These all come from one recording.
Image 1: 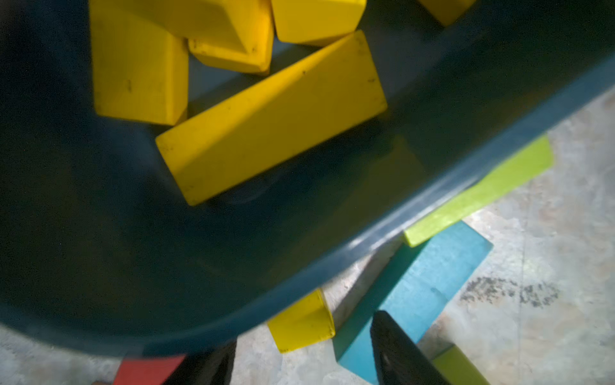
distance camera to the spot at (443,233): 9.9 cm
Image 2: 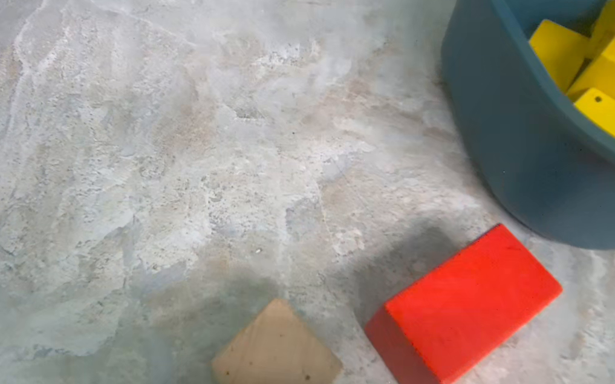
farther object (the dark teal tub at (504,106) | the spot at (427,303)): the dark teal tub at (504,106)
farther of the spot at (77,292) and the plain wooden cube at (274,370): the spot at (77,292)
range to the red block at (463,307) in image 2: 13.8 cm
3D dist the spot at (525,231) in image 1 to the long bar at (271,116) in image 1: 14.5 cm
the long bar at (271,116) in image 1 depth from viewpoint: 8.9 cm
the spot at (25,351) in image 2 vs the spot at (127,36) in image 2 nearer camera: the spot at (25,351) in image 2
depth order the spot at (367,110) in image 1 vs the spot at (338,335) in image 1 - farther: the spot at (338,335) in image 1
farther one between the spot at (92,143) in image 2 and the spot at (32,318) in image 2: the spot at (92,143) in image 2
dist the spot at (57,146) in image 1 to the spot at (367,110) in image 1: 11.9 cm
